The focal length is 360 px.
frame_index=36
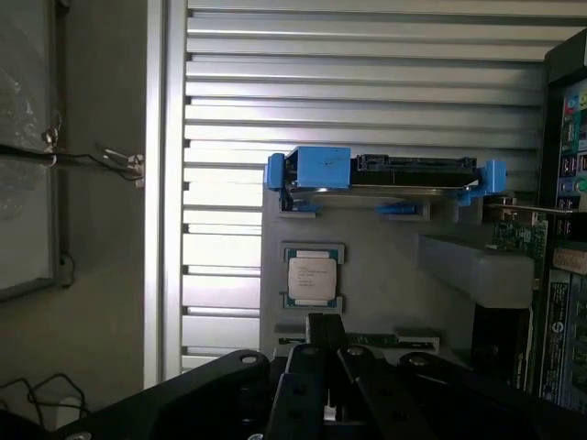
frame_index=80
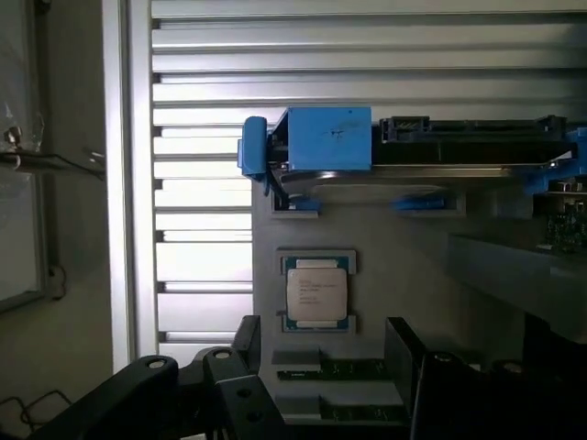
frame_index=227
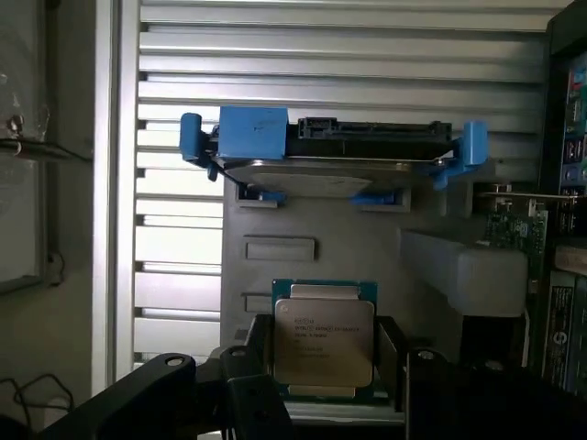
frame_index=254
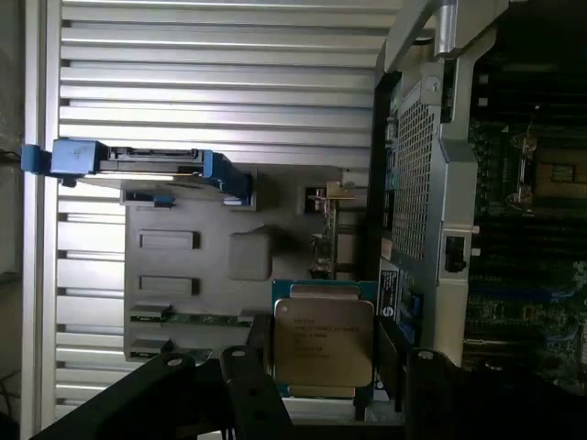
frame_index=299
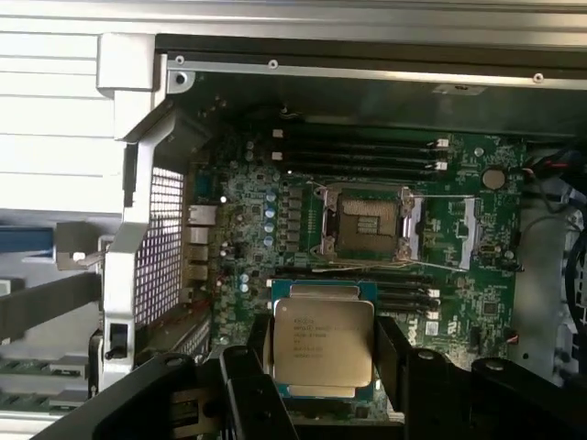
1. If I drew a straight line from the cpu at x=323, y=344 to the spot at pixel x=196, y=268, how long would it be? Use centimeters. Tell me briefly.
22.0 cm or so.
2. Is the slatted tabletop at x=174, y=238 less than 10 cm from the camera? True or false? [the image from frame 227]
False
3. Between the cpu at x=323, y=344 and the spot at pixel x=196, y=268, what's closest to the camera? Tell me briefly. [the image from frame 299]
Should be the cpu at x=323, y=344.
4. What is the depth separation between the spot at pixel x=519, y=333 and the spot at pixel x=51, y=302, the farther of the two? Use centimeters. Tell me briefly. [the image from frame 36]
The spot at pixel x=51, y=302 sits 93.6 cm further back.
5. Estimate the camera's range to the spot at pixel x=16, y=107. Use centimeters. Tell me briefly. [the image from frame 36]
99.4 cm, roughly.
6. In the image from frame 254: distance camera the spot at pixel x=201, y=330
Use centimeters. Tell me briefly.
It's roughly 34.5 cm from the lens.
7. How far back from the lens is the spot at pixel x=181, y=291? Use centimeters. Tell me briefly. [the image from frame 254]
Roughly 35.5 cm.
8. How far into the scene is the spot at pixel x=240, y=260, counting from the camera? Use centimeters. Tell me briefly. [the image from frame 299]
Somewhere near 34.9 cm.
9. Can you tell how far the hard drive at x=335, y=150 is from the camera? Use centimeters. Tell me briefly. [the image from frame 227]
Looks like 14.1 cm.
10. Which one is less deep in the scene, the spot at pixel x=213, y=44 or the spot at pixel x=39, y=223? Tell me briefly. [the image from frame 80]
Should be the spot at pixel x=213, y=44.
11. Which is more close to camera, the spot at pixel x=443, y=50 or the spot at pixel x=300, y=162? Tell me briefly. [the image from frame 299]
Looks like the spot at pixel x=443, y=50.
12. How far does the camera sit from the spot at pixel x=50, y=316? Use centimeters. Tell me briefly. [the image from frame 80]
Somewhere near 113.3 cm.
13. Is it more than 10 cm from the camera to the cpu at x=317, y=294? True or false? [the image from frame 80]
True
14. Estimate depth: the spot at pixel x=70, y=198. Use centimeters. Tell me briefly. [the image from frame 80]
Its depth is about 110.6 cm.
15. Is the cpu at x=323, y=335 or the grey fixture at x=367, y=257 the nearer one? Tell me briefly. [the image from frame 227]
That would be the cpu.
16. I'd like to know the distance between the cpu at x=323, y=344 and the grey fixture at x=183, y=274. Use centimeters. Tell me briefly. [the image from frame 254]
It's about 25.3 cm.
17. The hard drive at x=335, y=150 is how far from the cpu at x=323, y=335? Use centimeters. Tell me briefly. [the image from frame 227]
Straight line: 7.2 cm.
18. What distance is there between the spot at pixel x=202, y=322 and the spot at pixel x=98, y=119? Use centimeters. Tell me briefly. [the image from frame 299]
23.2 cm or so.
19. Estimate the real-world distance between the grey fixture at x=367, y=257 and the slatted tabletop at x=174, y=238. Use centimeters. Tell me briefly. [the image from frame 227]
Around 16.0 cm, point to point.
